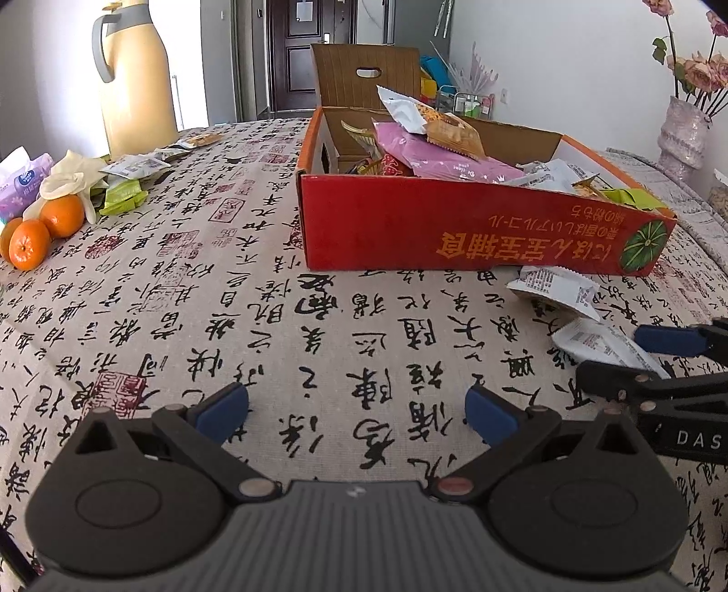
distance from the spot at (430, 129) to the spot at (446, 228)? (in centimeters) approximately 6.4 cm
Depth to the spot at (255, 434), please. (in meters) approximately 0.141 m
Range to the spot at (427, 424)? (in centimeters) approximately 14.8 cm
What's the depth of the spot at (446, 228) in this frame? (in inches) approximately 8.1 in
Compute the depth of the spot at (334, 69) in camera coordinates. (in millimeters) approximately 931 mm
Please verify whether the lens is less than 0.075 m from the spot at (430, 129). no
